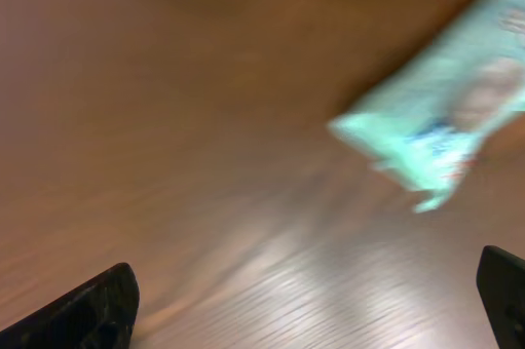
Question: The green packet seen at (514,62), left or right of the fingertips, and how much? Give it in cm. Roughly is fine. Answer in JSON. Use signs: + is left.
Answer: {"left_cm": -12}

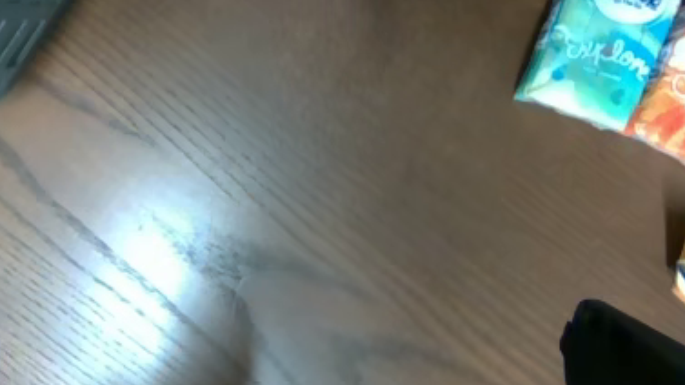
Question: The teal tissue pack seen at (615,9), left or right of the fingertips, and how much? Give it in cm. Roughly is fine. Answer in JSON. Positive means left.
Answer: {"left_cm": -16}

